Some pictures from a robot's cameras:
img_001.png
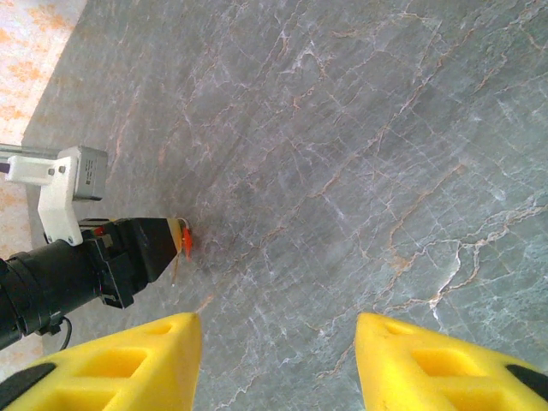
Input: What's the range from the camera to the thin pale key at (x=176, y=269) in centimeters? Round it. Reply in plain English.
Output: Looks like 36cm.
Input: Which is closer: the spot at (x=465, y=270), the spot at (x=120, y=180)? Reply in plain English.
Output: Closer: the spot at (x=465, y=270)
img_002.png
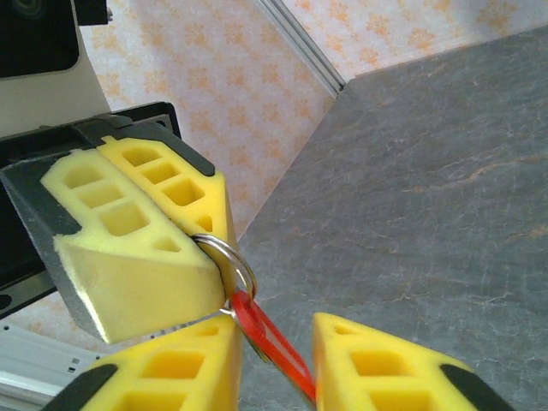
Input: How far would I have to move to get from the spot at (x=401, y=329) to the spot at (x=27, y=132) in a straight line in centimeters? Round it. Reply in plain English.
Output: Close to 38cm.
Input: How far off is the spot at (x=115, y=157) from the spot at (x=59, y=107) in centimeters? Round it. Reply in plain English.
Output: approx 4cm
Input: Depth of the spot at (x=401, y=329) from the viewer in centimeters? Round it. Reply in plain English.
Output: 37cm, roughly.
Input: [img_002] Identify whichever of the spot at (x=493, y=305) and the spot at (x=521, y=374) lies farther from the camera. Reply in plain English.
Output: I'd go with the spot at (x=493, y=305).
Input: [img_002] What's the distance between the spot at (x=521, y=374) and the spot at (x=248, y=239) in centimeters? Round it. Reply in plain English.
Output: Estimated: 54cm.
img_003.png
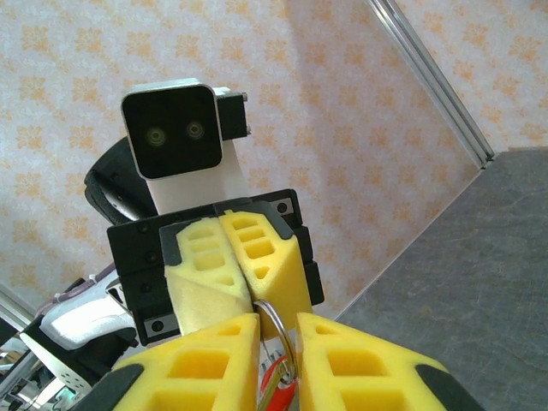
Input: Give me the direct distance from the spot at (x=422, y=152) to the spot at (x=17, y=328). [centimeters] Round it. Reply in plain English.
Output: Roughly 99cm in a straight line.
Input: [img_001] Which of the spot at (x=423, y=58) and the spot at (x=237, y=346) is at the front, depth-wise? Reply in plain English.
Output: The nearer one is the spot at (x=423, y=58).
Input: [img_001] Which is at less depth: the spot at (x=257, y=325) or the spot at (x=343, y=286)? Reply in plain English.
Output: The spot at (x=343, y=286) is nearer.
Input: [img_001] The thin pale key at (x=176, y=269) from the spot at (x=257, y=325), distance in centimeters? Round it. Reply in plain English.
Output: It comes to 12cm.
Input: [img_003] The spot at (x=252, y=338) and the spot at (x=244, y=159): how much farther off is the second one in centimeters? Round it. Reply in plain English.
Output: The spot at (x=244, y=159) is 67cm farther back.
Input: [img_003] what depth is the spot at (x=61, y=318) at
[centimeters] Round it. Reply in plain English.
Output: Roughly 38cm from the viewpoint.
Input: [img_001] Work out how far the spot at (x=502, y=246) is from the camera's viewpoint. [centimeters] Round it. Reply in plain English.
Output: It's roughly 17cm from the lens.
